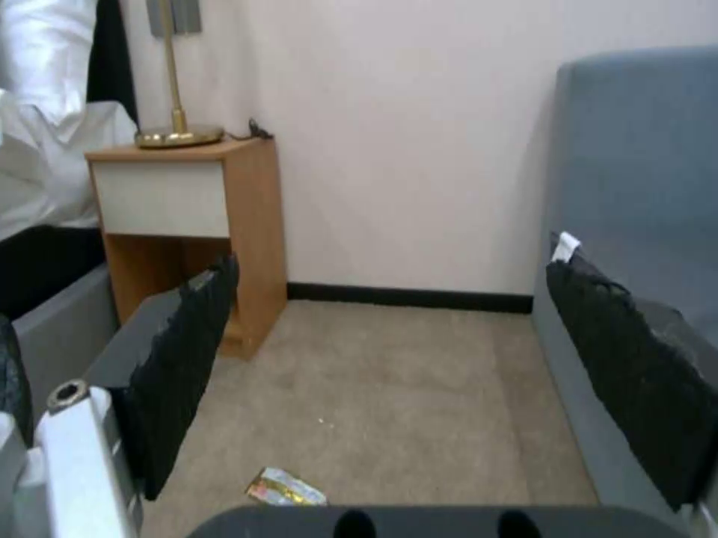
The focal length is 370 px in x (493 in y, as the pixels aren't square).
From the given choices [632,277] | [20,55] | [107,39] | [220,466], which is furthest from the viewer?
[107,39]

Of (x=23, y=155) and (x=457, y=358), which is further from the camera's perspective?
(x=457, y=358)

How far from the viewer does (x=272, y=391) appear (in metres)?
0.925

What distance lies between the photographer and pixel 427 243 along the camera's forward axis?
1.183 metres

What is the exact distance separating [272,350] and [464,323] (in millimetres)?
595

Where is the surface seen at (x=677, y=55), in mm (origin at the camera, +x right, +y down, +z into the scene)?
(710, -359, 807)

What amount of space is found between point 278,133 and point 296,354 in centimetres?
53.9

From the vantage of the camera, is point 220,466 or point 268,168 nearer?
point 220,466

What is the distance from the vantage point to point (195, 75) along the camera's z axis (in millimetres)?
1185

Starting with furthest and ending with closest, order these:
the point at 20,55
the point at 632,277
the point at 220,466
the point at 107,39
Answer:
the point at 107,39 > the point at 20,55 > the point at 220,466 > the point at 632,277

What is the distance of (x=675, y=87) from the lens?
812mm

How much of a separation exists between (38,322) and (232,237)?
0.453m

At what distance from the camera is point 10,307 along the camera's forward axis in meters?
0.818

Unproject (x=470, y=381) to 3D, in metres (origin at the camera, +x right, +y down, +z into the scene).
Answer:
(0.287, 0.216, 0.934)

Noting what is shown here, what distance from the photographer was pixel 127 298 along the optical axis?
1.065m

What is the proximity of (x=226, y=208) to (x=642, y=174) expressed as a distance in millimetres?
1006

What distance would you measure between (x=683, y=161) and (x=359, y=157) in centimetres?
81.6

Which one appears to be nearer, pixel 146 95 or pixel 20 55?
pixel 20 55

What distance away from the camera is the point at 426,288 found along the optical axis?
122.2 centimetres

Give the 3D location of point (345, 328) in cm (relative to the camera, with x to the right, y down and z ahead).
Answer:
(-4.4, 13.9, 115.3)

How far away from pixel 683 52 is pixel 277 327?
1.164 meters

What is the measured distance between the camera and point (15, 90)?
3.000 ft

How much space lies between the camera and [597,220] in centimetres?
88.0
